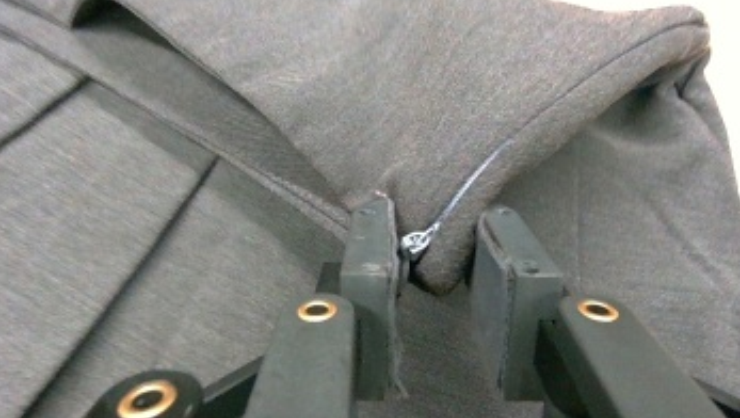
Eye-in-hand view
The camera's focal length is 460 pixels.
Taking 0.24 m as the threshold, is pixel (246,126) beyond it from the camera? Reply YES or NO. NO.
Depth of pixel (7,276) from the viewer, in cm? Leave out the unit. 13.4
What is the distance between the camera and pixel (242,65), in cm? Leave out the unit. 16.8
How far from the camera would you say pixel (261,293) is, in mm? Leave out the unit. 133
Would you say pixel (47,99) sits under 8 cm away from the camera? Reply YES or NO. NO.
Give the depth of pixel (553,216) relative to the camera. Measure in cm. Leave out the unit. 15.0
